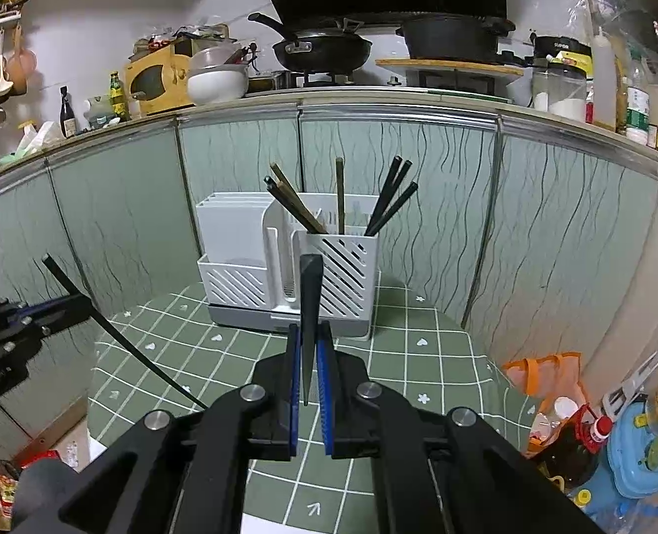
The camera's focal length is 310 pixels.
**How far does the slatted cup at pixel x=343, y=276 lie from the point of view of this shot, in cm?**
36.8 cm

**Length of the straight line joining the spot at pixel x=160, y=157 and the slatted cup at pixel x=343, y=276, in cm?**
77.3 cm

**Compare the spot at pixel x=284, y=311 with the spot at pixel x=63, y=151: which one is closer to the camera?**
The spot at pixel x=284, y=311

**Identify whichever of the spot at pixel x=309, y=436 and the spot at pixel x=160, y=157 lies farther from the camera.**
The spot at pixel x=160, y=157

